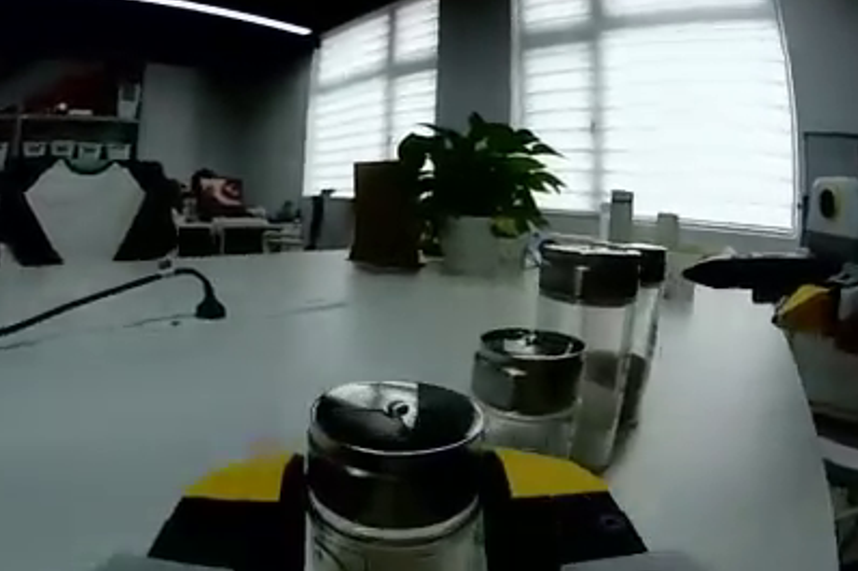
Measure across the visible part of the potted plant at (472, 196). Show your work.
True size ≈ 31.6 cm
Opposite edges: (420, 211), (553, 174)
Size in the image = sqrt((553 - 420)^2 + (211 - 174)^2) = 138 px
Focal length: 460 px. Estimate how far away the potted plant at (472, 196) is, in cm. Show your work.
Depth = focal length * true size / size in the image = 460 * 31.6 / 138 = 105.3 cm
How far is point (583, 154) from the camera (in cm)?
240.2
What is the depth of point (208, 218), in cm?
299.8
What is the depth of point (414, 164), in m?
1.029
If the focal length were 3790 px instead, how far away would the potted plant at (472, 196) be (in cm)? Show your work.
Depth = focal length * true size / size in the image = 3790 * 31.6 / 138 = 867.9 cm
